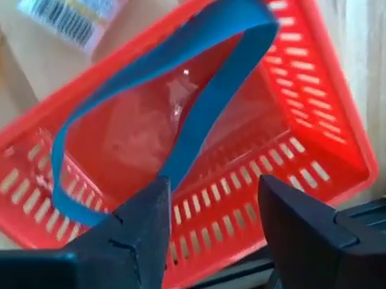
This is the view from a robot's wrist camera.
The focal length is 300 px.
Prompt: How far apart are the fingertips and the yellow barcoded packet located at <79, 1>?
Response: About 0.097 m.

